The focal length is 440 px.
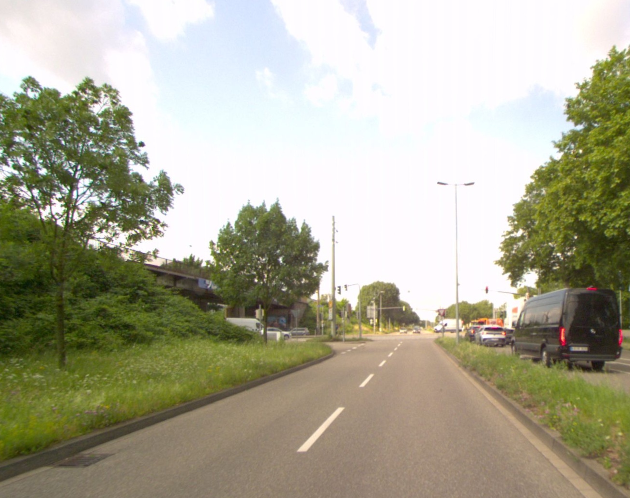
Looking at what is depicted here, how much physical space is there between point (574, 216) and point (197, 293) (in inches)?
1631

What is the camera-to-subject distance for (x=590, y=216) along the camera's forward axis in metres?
22.7

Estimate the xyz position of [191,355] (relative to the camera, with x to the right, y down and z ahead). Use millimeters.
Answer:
(-4498, 4141, 17902)

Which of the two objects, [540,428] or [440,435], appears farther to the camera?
[440,435]

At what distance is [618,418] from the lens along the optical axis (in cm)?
484

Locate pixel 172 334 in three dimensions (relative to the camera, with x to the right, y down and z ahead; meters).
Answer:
(-6.35, 4.10, 22.29)

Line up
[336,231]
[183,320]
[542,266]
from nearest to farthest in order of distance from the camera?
[183,320] → [542,266] → [336,231]

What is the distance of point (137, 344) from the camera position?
1873cm

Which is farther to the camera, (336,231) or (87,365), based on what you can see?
(336,231)

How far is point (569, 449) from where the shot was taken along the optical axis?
418 cm

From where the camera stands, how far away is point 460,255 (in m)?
23.9

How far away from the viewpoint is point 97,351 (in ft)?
53.9

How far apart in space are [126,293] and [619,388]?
22.4m

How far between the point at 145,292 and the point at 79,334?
10264 millimetres

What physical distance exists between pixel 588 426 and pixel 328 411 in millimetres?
5154

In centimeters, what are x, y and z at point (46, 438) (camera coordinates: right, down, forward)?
(-330, 244, 614)

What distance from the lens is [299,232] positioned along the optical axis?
27.9 metres

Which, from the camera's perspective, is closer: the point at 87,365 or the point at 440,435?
the point at 440,435

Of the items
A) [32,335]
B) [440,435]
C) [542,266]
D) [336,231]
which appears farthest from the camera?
[336,231]

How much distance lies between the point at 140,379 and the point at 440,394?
25.3 ft

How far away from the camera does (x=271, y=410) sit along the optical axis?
361 inches

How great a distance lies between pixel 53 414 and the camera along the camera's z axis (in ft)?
25.3

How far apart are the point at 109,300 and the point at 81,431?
14203 mm
